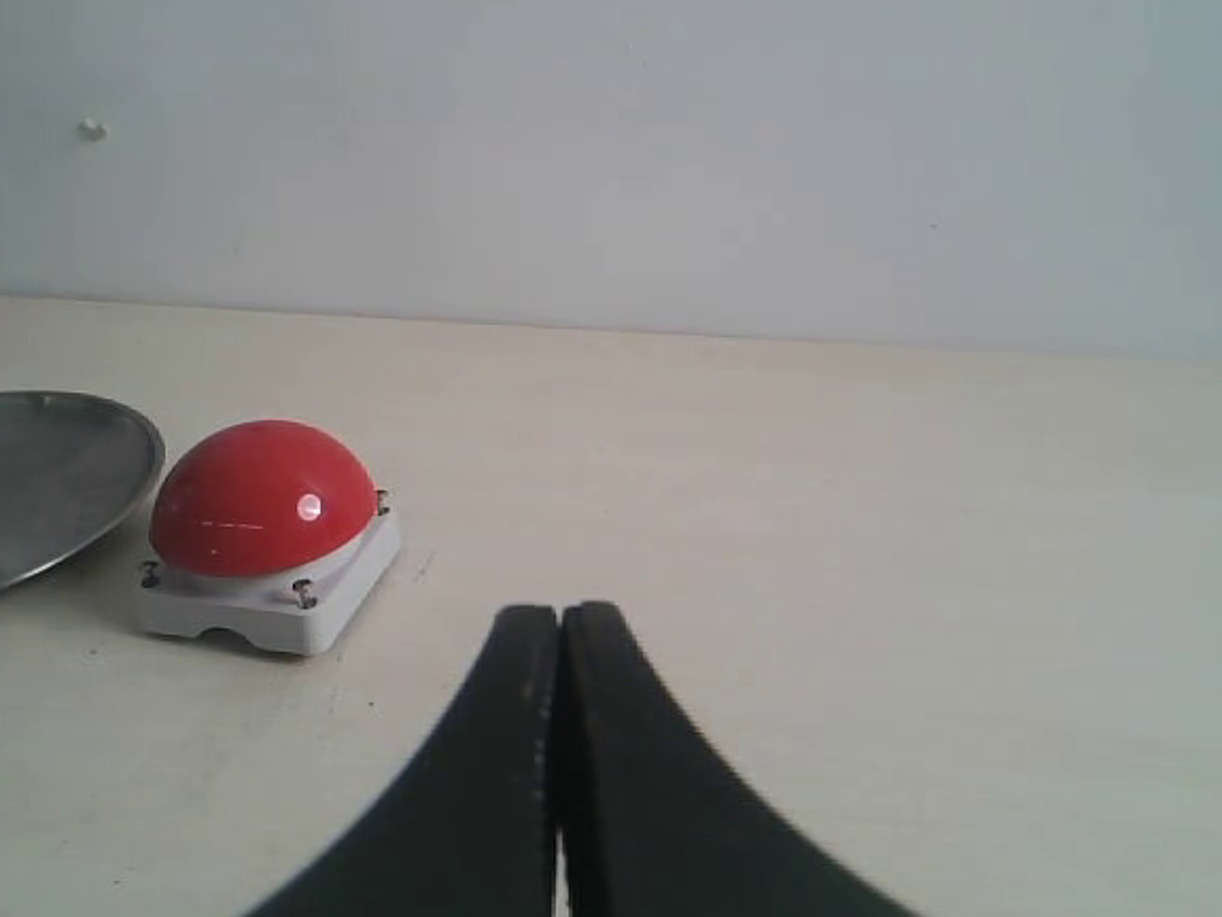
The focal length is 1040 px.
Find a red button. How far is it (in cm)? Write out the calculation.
Pixel: (264, 499)
Edges: (152, 517), (397, 553)
Span in the image = sqrt((397 - 152)^2 + (553 - 517)^2) = 248 px
True span: about 10.2 cm
Distance from the camera = focal length * true span / span in the image = 1040 * 10.2 / 248 = 42.8 cm
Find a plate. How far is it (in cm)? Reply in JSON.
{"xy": [1, 485], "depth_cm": 53.7}
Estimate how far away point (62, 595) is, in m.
0.455
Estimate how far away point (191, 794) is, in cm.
35.3
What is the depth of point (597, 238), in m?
0.673
